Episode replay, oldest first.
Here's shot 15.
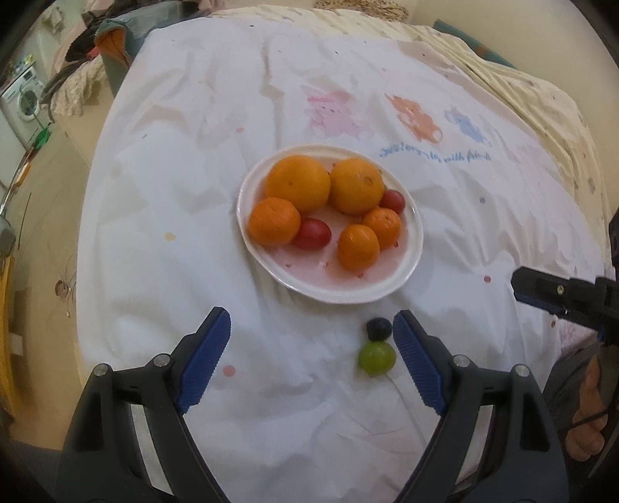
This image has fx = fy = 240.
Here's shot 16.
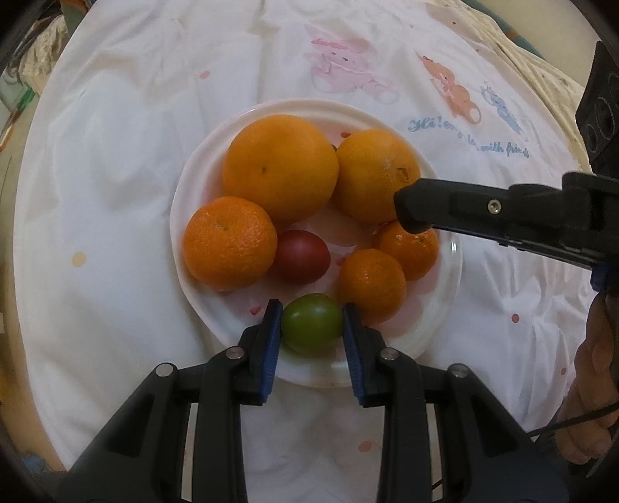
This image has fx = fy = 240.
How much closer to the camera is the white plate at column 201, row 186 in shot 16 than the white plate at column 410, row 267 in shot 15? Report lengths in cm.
9.7 cm
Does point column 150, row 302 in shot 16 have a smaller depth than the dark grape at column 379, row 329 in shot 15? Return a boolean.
true
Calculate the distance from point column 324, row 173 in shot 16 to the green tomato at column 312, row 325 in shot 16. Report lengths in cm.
7.7 cm
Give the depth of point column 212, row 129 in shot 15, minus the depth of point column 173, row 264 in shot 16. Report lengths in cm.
15.9 cm
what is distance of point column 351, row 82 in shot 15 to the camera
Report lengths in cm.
38.8 cm
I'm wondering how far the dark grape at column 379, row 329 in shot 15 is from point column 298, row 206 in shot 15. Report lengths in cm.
13.4 cm
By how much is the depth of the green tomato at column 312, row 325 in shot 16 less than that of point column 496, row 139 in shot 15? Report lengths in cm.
28.9 cm
